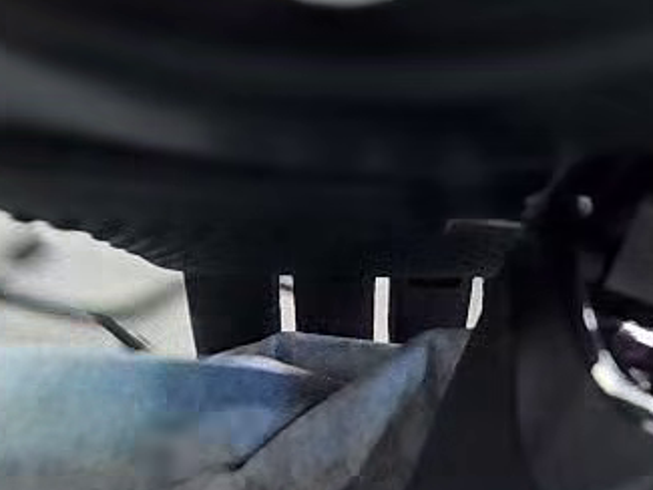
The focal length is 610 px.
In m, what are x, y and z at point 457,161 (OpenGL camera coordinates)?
(0.014, 0.009, -0.063)

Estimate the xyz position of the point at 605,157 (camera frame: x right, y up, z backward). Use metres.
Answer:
(0.030, 0.010, -0.065)

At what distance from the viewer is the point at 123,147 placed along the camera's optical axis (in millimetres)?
67

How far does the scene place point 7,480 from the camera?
11.0cm

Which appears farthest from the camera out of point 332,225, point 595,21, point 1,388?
point 1,388

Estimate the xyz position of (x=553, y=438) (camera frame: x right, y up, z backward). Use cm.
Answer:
(2.6, -2.2, -6.6)

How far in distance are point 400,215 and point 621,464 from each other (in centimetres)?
3.8

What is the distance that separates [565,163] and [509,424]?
3.2cm

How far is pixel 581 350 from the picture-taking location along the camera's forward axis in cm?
6.3

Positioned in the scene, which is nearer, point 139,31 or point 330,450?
point 139,31

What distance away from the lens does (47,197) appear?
77 millimetres

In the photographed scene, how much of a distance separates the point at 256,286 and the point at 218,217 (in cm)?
3.9

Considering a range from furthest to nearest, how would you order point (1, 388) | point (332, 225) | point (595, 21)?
point (1, 388) > point (332, 225) > point (595, 21)

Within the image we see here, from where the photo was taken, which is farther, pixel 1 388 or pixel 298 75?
pixel 1 388

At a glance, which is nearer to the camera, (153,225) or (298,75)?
(298,75)

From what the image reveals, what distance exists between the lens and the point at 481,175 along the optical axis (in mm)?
65

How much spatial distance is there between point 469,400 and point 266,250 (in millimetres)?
34

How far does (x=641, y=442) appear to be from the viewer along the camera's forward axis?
0.06 meters

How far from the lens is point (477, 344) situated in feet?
0.25

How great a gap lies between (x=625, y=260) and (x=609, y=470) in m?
0.02

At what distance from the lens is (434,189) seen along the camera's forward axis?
0.221 ft

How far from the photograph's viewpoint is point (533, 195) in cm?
7.0
